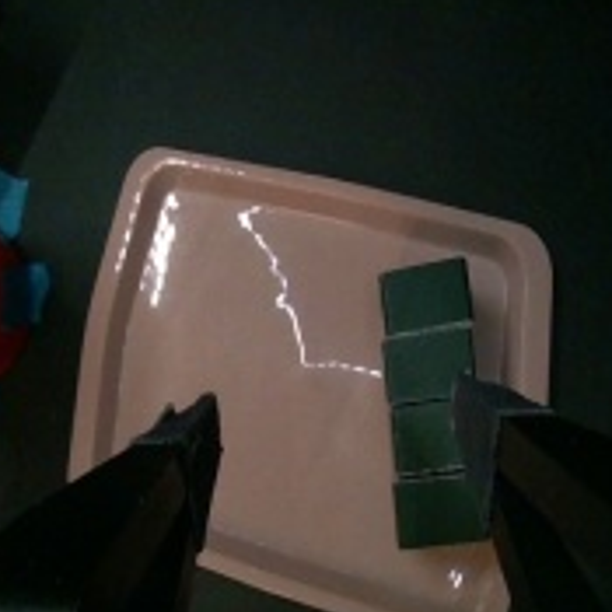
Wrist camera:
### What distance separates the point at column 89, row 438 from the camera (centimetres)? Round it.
28 cm.

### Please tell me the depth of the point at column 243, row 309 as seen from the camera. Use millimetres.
282 mm.

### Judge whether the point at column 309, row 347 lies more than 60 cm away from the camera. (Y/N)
N.

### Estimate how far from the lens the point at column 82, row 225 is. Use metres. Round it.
0.31 m.

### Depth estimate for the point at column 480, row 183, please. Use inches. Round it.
11 in.

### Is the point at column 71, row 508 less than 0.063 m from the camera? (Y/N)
N.

